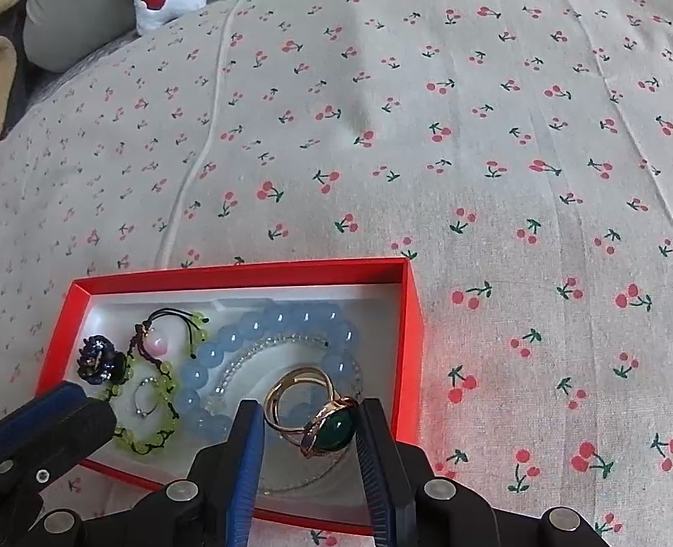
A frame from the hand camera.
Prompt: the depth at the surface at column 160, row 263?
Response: It's about 24.8 cm away.

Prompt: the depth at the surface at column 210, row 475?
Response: It's about 8.1 cm away.

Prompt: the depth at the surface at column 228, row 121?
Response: It's about 30.5 cm away.

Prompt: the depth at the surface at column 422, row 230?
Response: It's about 20.2 cm away.

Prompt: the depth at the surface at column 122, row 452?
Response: It's about 15.2 cm away.

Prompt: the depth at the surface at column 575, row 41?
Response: It's about 23.3 cm away.

